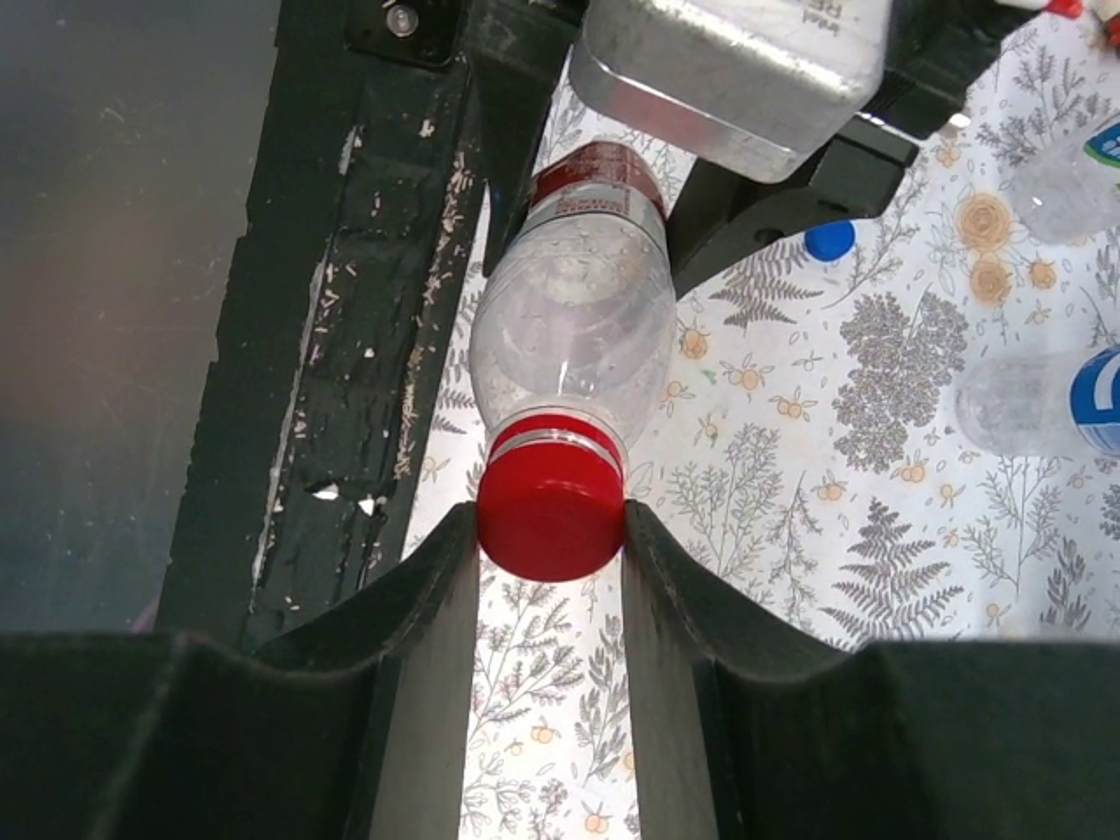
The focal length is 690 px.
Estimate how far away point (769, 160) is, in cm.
11.0
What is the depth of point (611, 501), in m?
0.14
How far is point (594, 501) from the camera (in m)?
0.14
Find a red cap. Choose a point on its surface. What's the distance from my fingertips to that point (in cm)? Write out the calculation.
Where the fingertips would meet: pixel (554, 516), depth ≈ 14.9 cm
Red cap: pixel (550, 489), depth ≈ 13.6 cm
Ahead = object depth - fingertip depth = 13.6 - 14.9 = -1.3 cm
Right of the fingertips ≈ -0.1 cm
Down from the fingertips ≈ -0.7 cm
Straight-line distance = √(ahead² + right² + down²) = √((-1.3)² + (-0.1)² + (-0.7)²) = 1.5 cm
